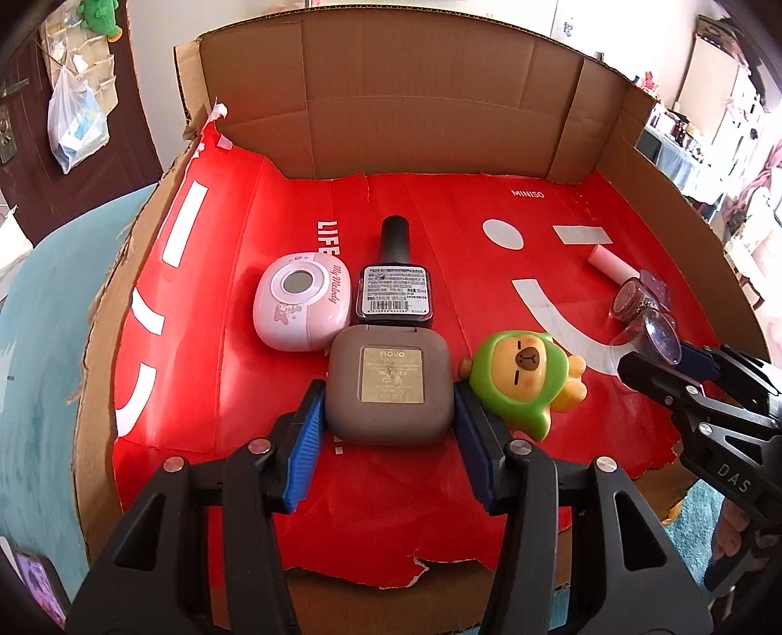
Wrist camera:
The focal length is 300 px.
open gripper how much for the brown compact? Reply in plain English.
=> Somewhere near 47 mm.
the depth at the dark nail polish bottle? Reply in plain English.
=> Approximately 136 mm.
